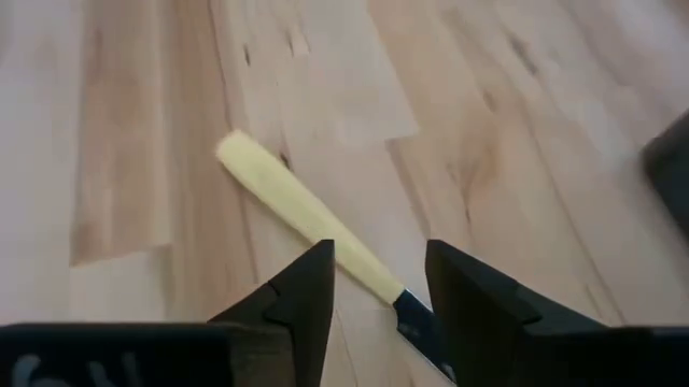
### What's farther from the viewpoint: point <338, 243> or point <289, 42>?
Point <289, 42>

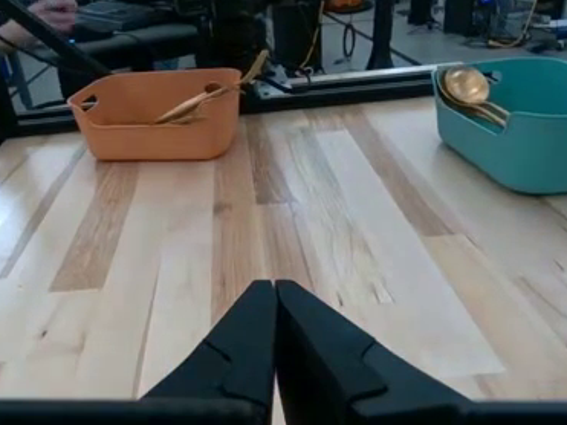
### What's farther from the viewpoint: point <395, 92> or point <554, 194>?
Point <395, 92>

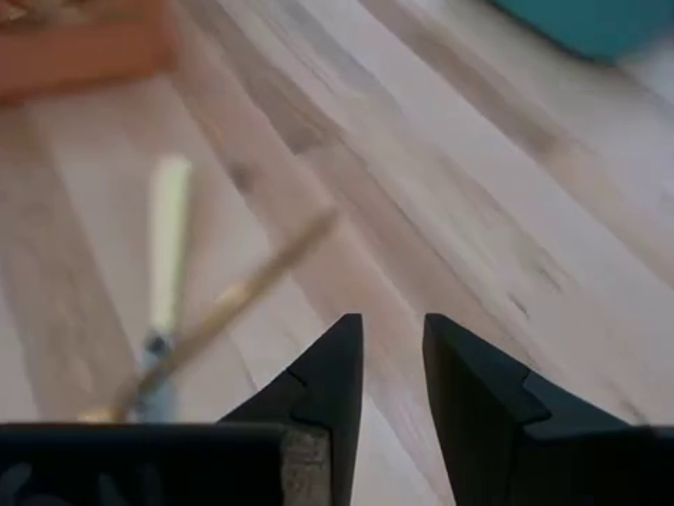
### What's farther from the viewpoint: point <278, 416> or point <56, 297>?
Point <56, 297>

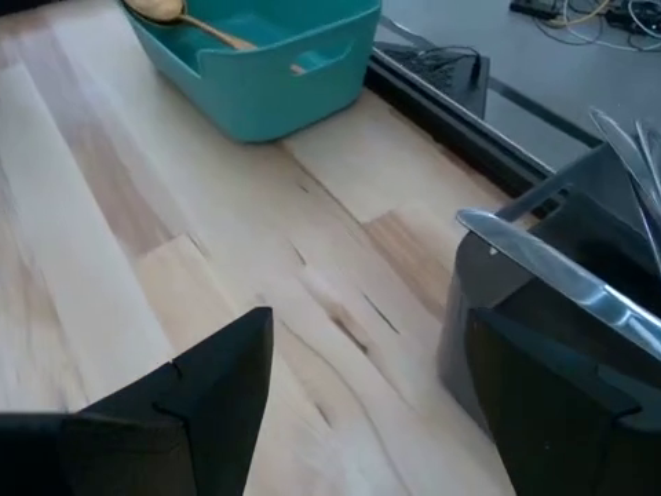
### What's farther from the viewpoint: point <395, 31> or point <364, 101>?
Point <395, 31>

